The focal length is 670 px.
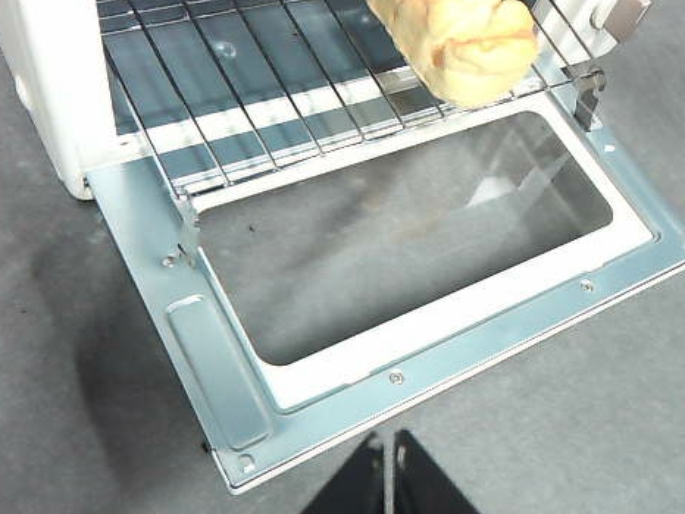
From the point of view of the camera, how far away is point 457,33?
0.321m

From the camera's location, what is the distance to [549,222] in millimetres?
417

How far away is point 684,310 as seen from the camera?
0.403 metres

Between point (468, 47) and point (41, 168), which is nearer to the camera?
point (468, 47)

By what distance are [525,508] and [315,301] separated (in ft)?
0.492

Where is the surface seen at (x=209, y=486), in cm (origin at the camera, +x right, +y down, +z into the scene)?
(-5.9, 10.3, 29.9)

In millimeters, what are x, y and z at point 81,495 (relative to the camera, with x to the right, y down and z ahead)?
(-110, 101, 288)

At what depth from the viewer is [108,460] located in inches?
11.68

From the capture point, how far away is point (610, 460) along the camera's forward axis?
0.342 m

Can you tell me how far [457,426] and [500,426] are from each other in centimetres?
2.4

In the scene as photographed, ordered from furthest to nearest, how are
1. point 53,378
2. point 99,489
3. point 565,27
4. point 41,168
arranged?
point 565,27 > point 41,168 > point 53,378 > point 99,489

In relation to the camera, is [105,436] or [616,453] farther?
[616,453]

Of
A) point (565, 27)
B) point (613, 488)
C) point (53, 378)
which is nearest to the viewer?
point (53, 378)

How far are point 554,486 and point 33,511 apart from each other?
0.787ft

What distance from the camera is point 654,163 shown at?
464 millimetres

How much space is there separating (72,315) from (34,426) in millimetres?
55

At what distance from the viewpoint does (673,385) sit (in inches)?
14.72

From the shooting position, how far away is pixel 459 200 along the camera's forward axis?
0.411m

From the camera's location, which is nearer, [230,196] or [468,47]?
[468,47]

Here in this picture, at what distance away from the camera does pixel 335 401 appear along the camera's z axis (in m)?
0.288

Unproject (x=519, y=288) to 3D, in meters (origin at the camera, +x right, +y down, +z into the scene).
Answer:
(0.091, 0.016, 0.336)

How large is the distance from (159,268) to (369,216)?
5.27 inches

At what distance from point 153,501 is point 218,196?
0.146 meters
